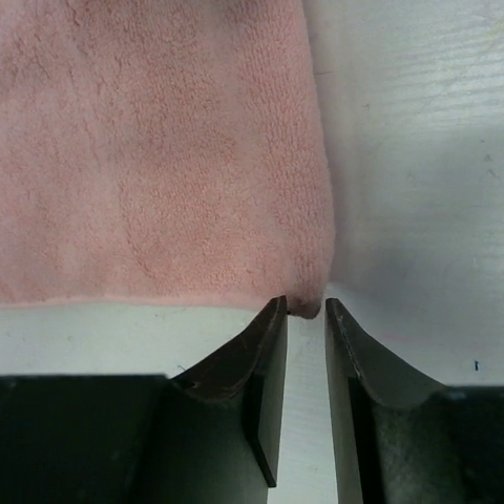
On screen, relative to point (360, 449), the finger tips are higher.
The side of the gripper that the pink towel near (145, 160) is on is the left.
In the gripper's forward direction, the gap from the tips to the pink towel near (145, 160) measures 6.4 cm.
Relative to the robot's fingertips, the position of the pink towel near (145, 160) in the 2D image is higher.
